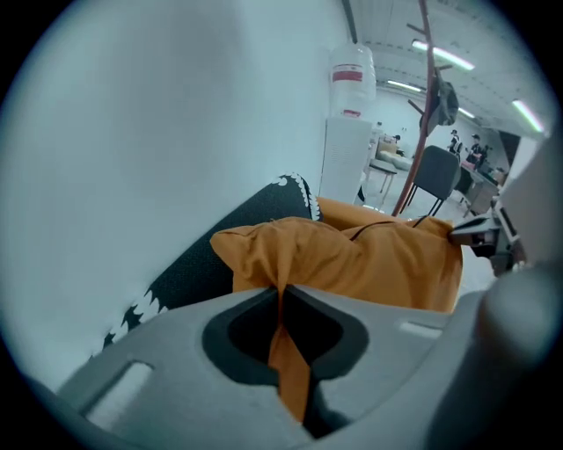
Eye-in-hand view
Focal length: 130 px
Estimate depth: the spot at (334, 198). Tell me briefly. Answer: Looks like 97.5 cm.
From this vantage point, how far off is the spot at (250, 168)? Answer in a sentence. Answer: It's roughly 27.2 cm from the lens.
Where along the depth axis is the spot at (201, 152), counting from the camera? Answer in a sentence. Answer: The camera is 16.7 cm from the spot at (201, 152).
Please report the distance between the lens and the spot at (332, 128). Answer in a sentence. Answer: That's 68.5 cm.
